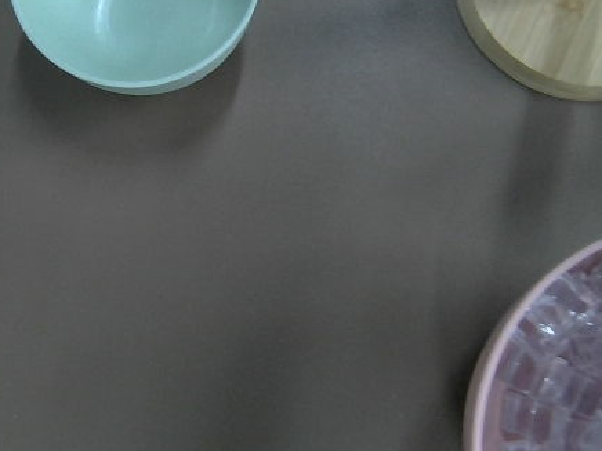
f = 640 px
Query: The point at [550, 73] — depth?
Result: 375 millimeters
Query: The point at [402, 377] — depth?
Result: 355 millimeters
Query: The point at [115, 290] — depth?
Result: 355 millimeters
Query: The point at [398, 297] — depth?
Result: 362 millimeters
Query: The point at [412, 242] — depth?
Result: 367 millimeters
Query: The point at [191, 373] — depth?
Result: 350 millimeters
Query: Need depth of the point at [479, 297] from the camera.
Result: 363 millimeters
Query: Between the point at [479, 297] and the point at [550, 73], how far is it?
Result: 133 millimeters
